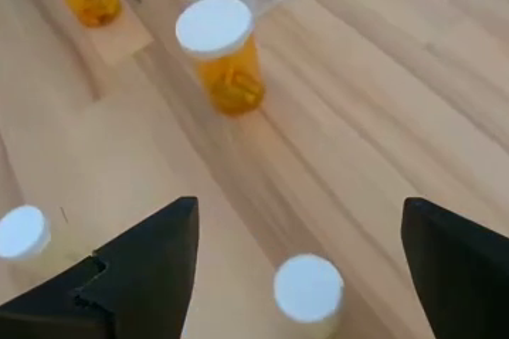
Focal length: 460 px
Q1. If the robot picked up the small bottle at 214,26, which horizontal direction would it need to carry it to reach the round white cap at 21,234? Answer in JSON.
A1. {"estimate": "left"}

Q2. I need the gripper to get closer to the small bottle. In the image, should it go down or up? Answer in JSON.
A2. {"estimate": "up"}

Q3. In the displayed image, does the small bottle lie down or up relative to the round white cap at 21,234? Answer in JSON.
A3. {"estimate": "up"}

